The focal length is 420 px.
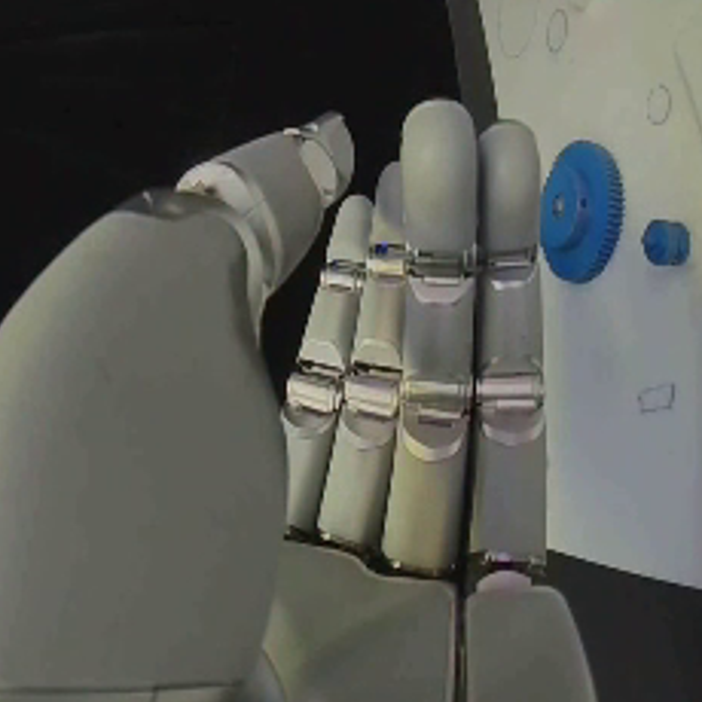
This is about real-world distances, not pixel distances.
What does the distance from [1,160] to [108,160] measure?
242 mm

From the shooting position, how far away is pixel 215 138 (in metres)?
0.625

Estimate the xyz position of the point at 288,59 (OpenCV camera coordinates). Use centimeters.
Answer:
(-9.5, -41.7, 65.8)

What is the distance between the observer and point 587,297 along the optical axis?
0.208 metres

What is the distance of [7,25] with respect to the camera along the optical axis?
55.8 centimetres

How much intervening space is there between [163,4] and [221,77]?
20.0 cm

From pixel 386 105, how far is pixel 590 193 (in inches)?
22.63

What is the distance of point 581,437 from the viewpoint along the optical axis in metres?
0.210

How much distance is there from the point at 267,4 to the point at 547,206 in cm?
68.8

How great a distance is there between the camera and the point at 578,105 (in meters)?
0.206

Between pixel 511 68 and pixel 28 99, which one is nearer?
pixel 511 68

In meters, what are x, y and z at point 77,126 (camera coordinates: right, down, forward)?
(-0.481, -0.326, 0.579)

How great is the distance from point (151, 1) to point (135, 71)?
14.4 cm

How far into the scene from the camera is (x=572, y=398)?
221mm

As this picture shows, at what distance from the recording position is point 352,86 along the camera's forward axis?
2.216 ft

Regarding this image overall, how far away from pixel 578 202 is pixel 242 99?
1.999ft

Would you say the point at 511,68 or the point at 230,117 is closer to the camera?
the point at 511,68

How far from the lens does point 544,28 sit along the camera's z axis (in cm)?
23.0

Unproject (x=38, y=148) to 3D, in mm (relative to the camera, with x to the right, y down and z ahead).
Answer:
(-562, -298, 562)

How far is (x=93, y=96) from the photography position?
588 millimetres
